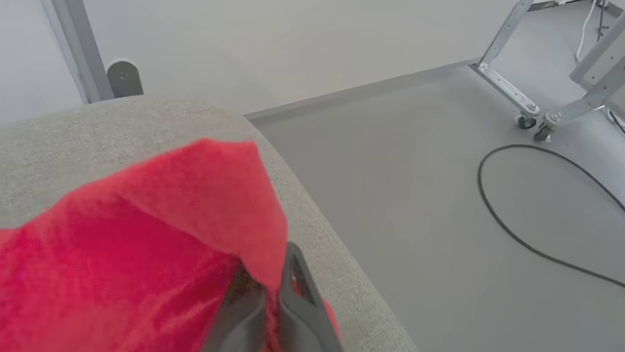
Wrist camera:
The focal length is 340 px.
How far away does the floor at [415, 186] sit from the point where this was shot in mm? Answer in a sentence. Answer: From where the picture was taken, the floor at [415, 186] is about 688mm away.
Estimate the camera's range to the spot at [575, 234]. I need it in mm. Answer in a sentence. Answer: The picture puts the spot at [575, 234] at a depth of 686mm.
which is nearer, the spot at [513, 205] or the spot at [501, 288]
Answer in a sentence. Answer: Depth-wise, of the spot at [513, 205] and the spot at [501, 288], the nearer is the spot at [501, 288].
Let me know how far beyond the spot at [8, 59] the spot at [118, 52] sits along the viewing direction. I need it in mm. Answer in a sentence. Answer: Measured from the camera, the spot at [118, 52] sits behind the spot at [8, 59] by 92mm.
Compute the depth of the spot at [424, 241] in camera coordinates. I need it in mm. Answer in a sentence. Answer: The spot at [424, 241] appears at a camera distance of 616mm.
